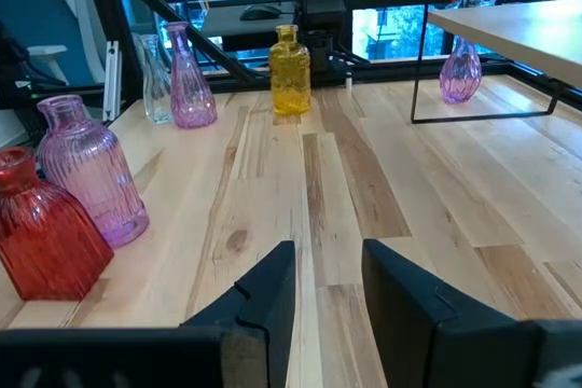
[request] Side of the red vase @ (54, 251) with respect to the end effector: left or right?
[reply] Left
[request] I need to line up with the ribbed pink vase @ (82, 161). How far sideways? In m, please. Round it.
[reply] Left: 0.18 m
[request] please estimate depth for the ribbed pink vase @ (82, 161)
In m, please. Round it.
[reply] Around 0.27 m
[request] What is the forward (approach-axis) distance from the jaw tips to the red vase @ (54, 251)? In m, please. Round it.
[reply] Around 0.12 m
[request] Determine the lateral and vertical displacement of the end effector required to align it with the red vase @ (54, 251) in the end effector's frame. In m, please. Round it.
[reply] Left: 0.19 m, down: 0.07 m
